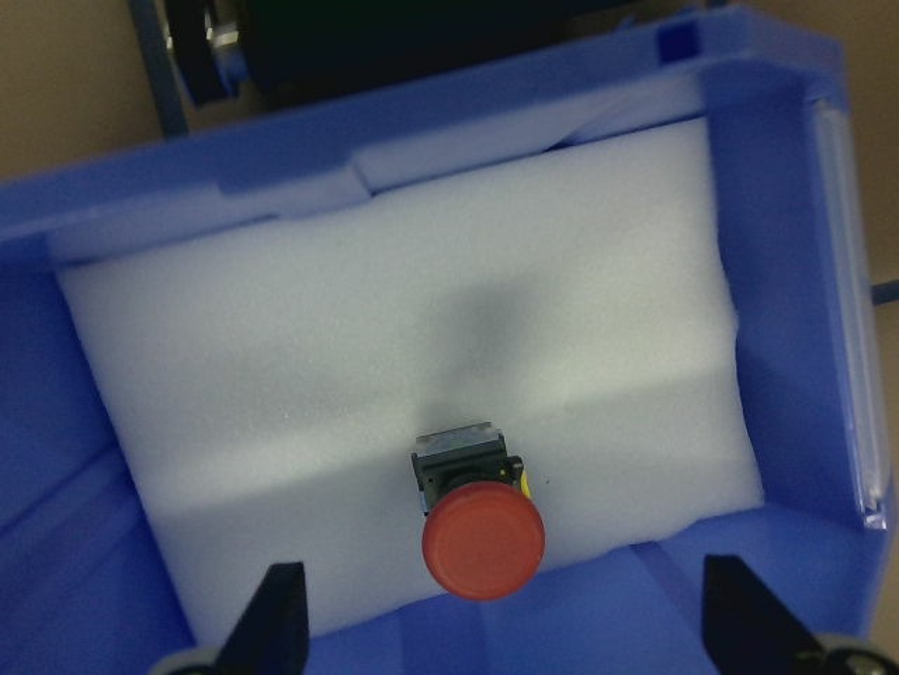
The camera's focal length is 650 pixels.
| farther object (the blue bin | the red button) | the blue bin |
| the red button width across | 3.7 cm |
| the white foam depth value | 26.7 cm |
